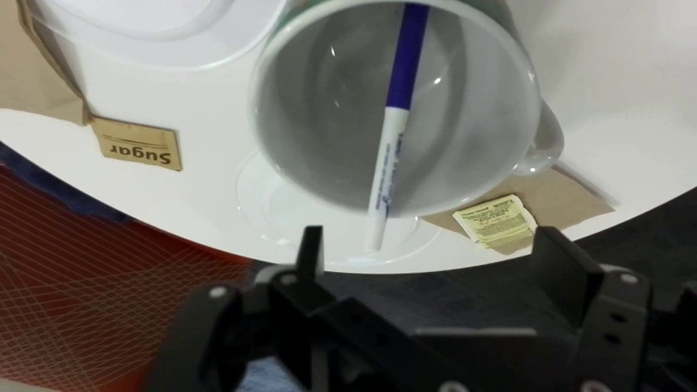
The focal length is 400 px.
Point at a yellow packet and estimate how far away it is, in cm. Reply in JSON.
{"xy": [497, 222], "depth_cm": 34.3}
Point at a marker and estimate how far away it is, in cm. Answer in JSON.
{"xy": [399, 116], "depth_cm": 18.8}
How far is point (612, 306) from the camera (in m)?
0.10
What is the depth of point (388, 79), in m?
0.24
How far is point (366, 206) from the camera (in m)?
0.21
